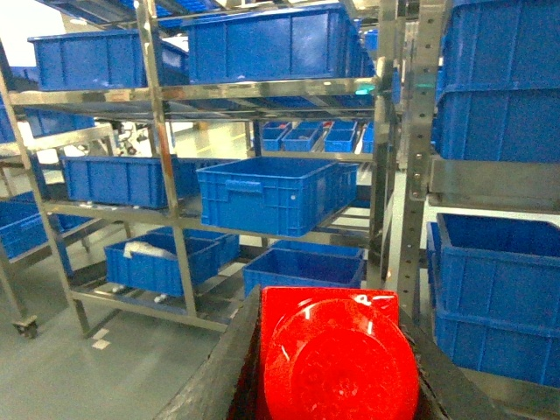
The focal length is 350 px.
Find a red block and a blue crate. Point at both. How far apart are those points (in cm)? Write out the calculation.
Red block: at (337, 356), depth ≈ 6.5 cm
Blue crate: at (284, 192), depth ≈ 91.6 cm
Gap across the image ≈ 9.5 cm
Depth gap = 91.6 - 6.5 = 85.1 cm
Distance = √(gap across the image² + depth gap²) = √(9.5² + 85.1²) = 85.6 cm
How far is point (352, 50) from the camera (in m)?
1.023
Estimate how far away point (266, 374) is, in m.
0.065
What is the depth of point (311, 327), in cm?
7.0
